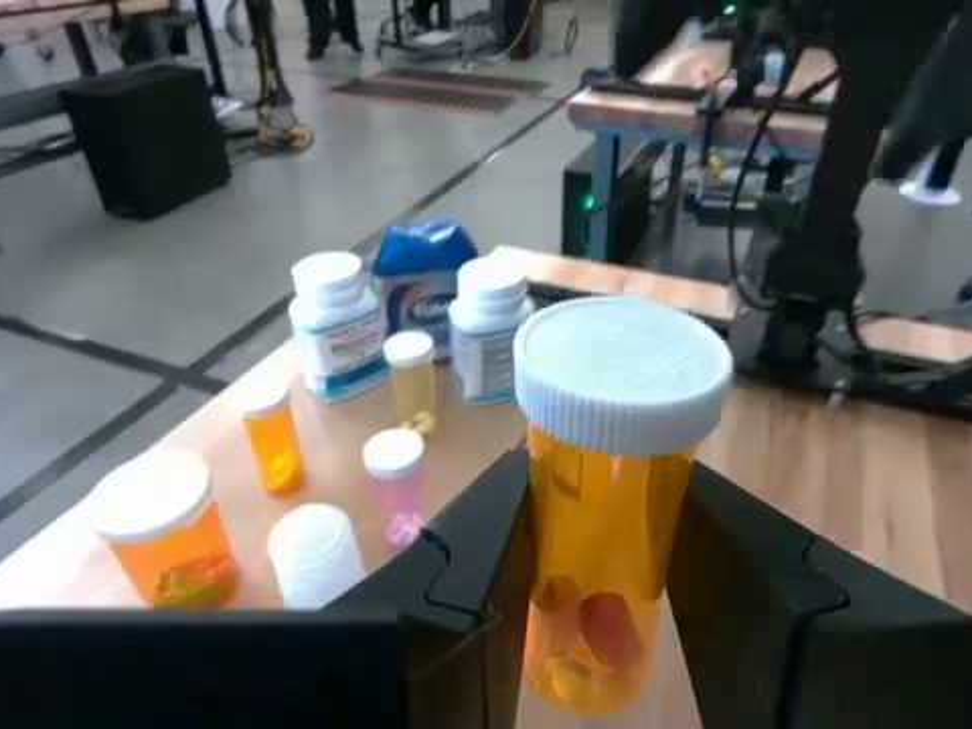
Tell me how long the white bottle at [337, 322] is, end to end. Tell me briefly.
Answer:
Somewhere around 90mm.
What's the depth of the orange medicine bottle at [620, 363] in this frame? Tell me briefly.
Answer:
Roughly 84mm.
Quick check: width of the white bottle at [337, 322]? Tell me briefly.
Answer:
Approximately 52mm.
Range to the white bottle at [337, 322]? Answer in a sentence.
Answer:
Its depth is about 388mm.
